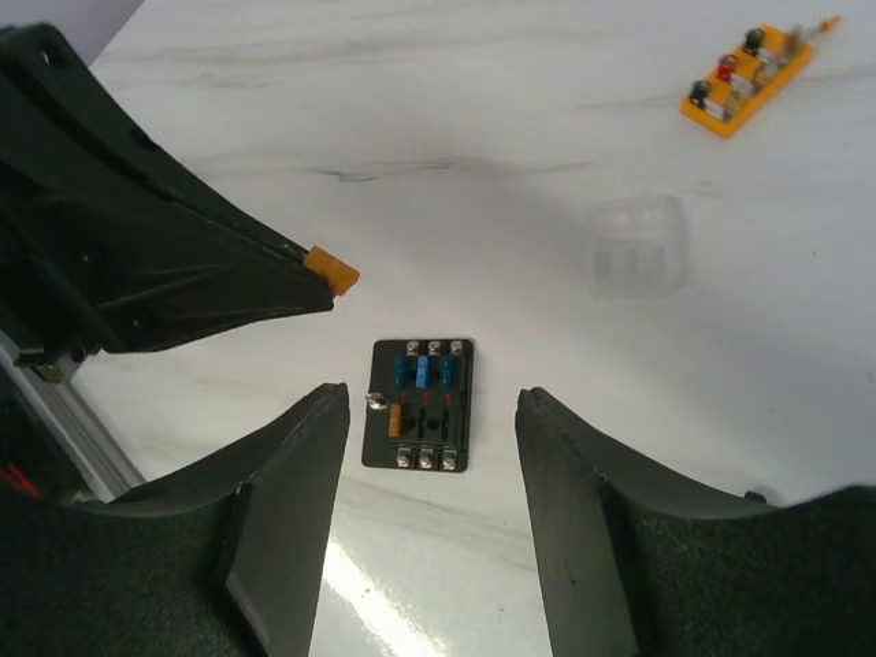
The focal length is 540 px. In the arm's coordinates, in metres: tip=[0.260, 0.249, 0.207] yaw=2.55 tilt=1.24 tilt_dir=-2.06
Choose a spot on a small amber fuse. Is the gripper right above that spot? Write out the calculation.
Small amber fuse: pixel (393, 407)
Where the gripper would land: (528, 465)
Gap right in the image ≈ -0.075 m
Gap up in the image ≈ 0.035 m
Image right, in the arm's axes = (cos(yaw), sin(yaw)) = (cos(2.55), sin(2.55)) = (-0.830, 0.558)
Image up, in the arm's axes = (-sin(yaw), cos(yaw)) = (-0.558, -0.830)
Move = gap right · image right + gap up · image up = -0.075 · (-0.830, 0.558) + 0.035 · (-0.558, -0.830) = (0.043, -0.071) m
Goal = tip + move = (0.260, 0.249) + (0.043, -0.071) = (0.303, 0.178) m
Length of the move = √(0.043² + (-0.071)²) = 0.083 m
Lined up (within 0.02 m)? 0.083 ≥ 0.02, so no
